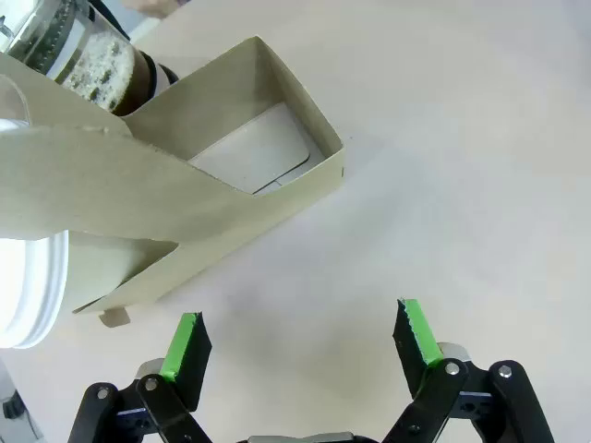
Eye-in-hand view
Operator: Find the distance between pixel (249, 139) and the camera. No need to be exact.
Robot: 25 centimeters
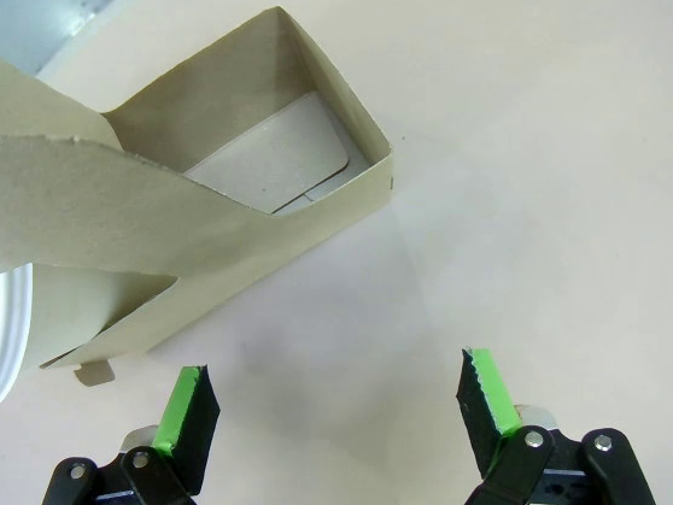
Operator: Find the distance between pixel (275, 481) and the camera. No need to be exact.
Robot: 23 centimeters
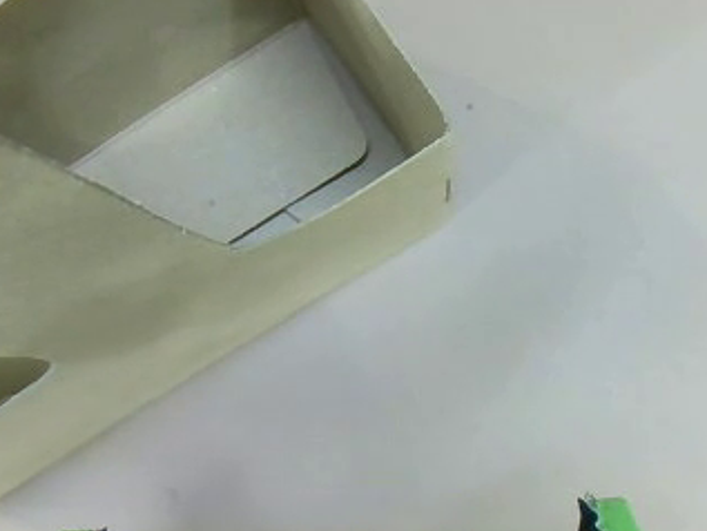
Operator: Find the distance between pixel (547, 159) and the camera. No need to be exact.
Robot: 24 centimeters
